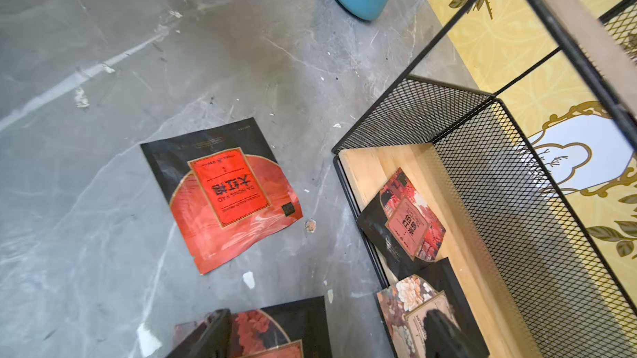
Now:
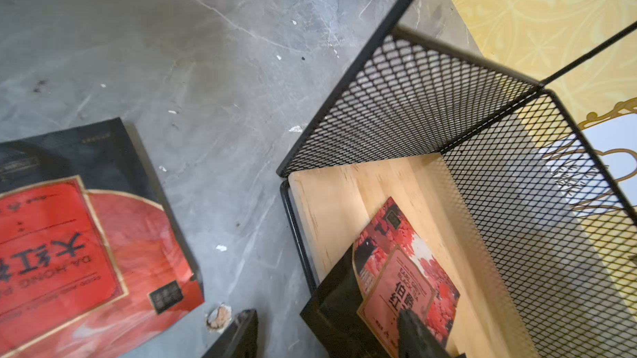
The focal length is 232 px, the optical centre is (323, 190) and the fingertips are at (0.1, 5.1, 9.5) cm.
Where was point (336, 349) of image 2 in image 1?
[374, 242]
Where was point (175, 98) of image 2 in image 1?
[272, 106]
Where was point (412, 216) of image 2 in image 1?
[414, 181]
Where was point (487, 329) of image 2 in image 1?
[465, 255]
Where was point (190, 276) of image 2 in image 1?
[296, 201]
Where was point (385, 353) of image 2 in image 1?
[401, 247]
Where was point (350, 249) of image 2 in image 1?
[378, 193]
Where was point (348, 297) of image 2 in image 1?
[379, 216]
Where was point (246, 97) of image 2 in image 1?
[307, 105]
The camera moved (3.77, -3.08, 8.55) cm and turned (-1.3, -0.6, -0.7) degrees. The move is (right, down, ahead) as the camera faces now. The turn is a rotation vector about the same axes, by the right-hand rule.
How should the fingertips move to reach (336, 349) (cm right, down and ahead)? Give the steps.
Same point in image 1: (374, 242)
Lens distortion: small
With the camera's turn undone = (374, 242) rotated by (1.3, 0.6, 0.7) degrees = (376, 237)
Shift in y = 237 - 349 = -112 px
Pixels from centre = 237 - 190 = 47 px
Depth = (focal length * move down - pixels from centre * move ahead) / shift = (232 * (-3.08) - 47 * 8.55) / (-112) = (-714.56 - 401.85) / (-112) = -1116.41 / (-112) = 10.0 cm
Right of the camera ≈ 0.5 cm
Down from the camera ≈ 6.4 cm
Offset = (right, down, depth) - fingertips = (0.5, 6.4, 10.0) - (0.1, 5.1, 9.5) = (0.4, 1.3, 0.5) cm
Between the fingers? maybe
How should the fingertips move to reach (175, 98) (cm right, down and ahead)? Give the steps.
Same point in image 1: (272, 106)
Lens distortion: small
With the camera's turn undone = (272, 106) rotated by (1.3, 0.6, 0.7) degrees = (275, 100)
Shift in x = 275 - 175 = 100 px
Pixels from centre = 275 - 323 = -48 px
Depth = (focal length * move right - pixels from centre * move ahead) / shift = (232 * 3.77 - (-48) * 8.55) / 100 = (874.64 - (-410.4)) / 100 = 1285.04 / 100 = 12.9 cm
Right of the camera ≈ -8.3 cm
Down from the camera ≈ -4.8 cm
Offset = (right, down, depth) - fingertips = (-8.3, -4.8, 12.9) - (0.1, 5.1, 9.5) = (-8.4, -9.9, 3.4) cm
Between the fingers? no
